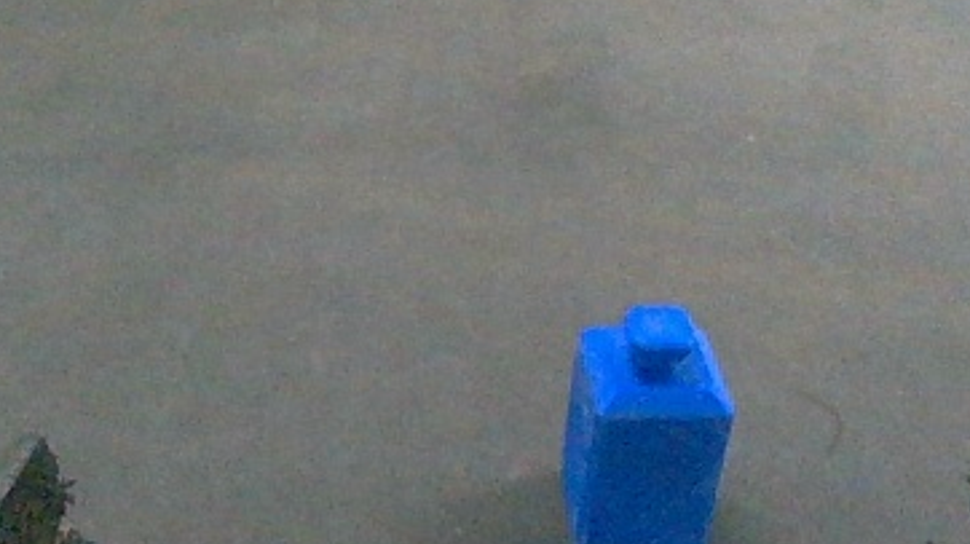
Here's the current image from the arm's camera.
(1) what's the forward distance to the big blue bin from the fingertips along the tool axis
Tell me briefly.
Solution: About 198 millimetres.
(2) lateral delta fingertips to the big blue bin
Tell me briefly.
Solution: Maybe 60 millimetres right.
